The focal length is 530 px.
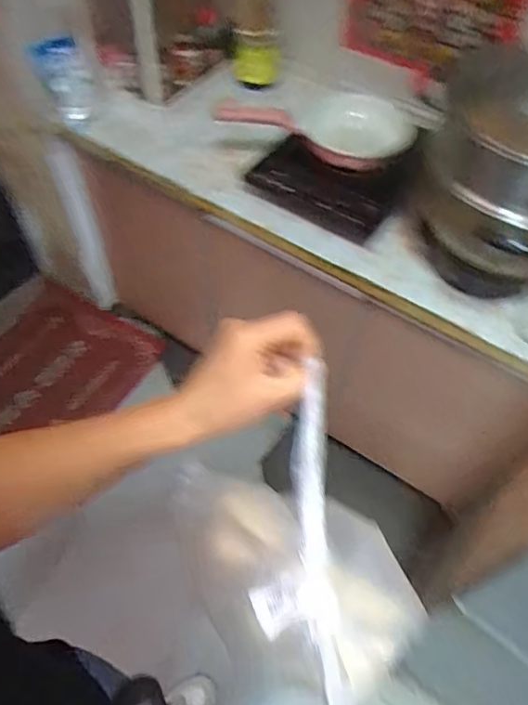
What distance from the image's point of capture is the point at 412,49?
120.3cm

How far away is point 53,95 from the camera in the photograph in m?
1.01

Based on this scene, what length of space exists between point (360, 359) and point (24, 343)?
1.05 meters

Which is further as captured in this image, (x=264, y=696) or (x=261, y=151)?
(x=264, y=696)

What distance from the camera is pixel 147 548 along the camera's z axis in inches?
50.83

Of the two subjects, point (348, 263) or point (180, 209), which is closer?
point (348, 263)

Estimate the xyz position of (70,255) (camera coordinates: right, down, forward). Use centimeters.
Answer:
(-58.9, -29.3, 162.1)

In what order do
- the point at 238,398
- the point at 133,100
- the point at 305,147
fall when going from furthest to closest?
the point at 133,100
the point at 305,147
the point at 238,398

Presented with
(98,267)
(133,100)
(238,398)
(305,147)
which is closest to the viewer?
(238,398)

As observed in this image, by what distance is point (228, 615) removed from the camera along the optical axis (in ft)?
4.16

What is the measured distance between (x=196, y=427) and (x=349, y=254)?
72.1 cm

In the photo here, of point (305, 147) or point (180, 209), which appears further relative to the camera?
point (180, 209)

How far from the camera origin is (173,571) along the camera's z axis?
50.37 inches

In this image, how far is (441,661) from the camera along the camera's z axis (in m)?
1.22

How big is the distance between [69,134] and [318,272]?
607mm

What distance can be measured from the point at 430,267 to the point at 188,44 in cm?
72.4

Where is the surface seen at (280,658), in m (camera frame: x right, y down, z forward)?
(0.039, 0.707, 1.234)

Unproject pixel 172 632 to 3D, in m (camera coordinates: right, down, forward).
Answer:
(-0.219, 0.666, 1.273)

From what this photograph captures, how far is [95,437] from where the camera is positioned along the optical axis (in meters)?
0.36

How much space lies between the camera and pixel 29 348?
1.66 meters

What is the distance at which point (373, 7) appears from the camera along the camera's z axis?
1110 mm

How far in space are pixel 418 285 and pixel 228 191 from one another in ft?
1.36

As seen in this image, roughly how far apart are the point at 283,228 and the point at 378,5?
0.52m
